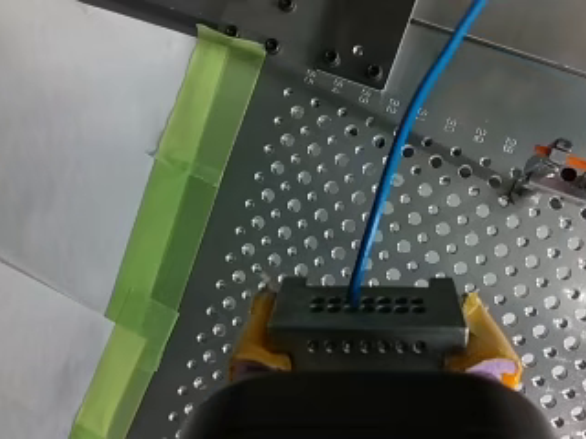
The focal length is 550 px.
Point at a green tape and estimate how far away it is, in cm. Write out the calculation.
Position in the image: (226, 61)
Opposite edges: (133, 230), (197, 251)
Size in pixels = sqrt((197 - 133)^2 + (251 - 230)^2) = 67 px
Real size: about 5.0 cm
Distance = focal length * real size / size in pixels = 550 * 5.0 / 67 = 41.0 cm
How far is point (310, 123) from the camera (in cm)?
37.2
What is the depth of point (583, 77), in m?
0.35
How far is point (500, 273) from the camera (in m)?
0.36
